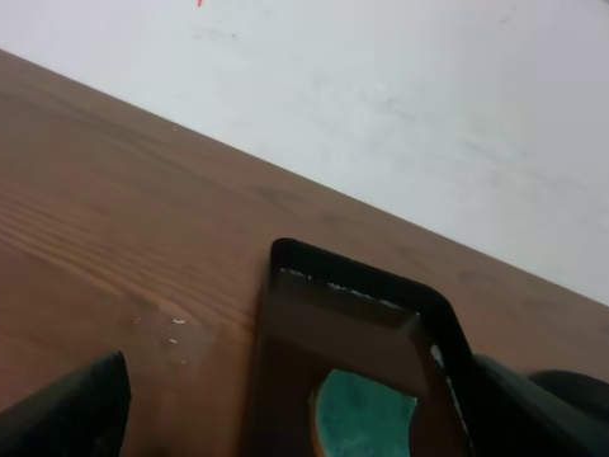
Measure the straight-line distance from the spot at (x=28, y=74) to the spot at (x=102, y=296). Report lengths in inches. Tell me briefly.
Somewhere around 15.8 inches.
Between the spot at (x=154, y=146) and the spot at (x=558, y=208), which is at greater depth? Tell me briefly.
Probably the spot at (x=558, y=208).
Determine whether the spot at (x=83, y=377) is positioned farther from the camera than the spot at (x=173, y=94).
No
